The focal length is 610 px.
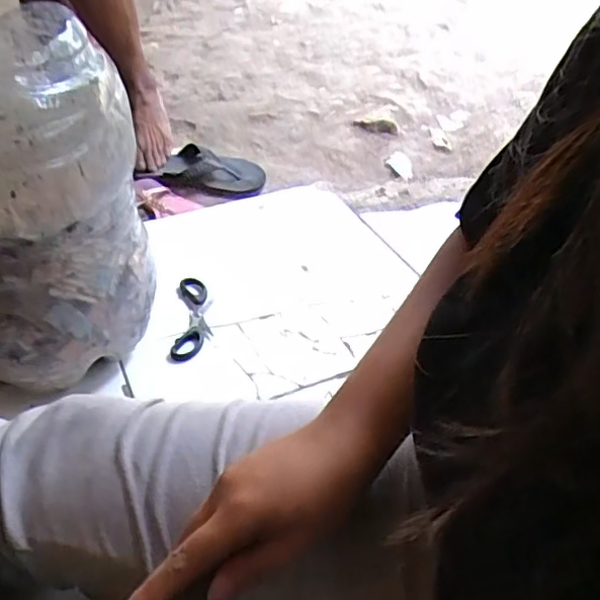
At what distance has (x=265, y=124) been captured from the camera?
141.4 cm

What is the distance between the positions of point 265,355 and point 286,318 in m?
0.064

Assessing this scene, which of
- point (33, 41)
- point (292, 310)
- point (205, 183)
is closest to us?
point (33, 41)

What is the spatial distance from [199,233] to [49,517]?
1.865 feet

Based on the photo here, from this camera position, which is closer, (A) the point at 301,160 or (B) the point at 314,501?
(B) the point at 314,501

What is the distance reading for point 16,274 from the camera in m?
0.533

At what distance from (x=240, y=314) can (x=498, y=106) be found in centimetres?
98.1

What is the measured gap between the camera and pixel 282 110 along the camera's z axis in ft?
4.894

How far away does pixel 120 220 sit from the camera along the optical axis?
0.598 meters

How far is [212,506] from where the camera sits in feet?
1.033

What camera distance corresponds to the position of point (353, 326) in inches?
29.53

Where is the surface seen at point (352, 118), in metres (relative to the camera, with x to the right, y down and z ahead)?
(0.123, -0.424, 1.429)

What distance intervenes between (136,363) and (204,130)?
88.1 cm

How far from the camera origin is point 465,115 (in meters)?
1.462

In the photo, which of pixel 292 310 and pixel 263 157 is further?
pixel 263 157

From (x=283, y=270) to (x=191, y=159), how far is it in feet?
1.584

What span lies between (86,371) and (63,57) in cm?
30.3

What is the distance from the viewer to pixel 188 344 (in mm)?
712

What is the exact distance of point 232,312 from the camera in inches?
30.13

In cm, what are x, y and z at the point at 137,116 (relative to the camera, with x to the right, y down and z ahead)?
(-32.7, -36.8, 122.7)

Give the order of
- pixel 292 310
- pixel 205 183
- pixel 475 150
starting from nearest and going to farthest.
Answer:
pixel 292 310, pixel 205 183, pixel 475 150

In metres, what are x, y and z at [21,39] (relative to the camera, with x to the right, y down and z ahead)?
(-0.280, -0.262, 0.614)

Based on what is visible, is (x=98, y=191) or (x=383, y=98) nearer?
(x=98, y=191)
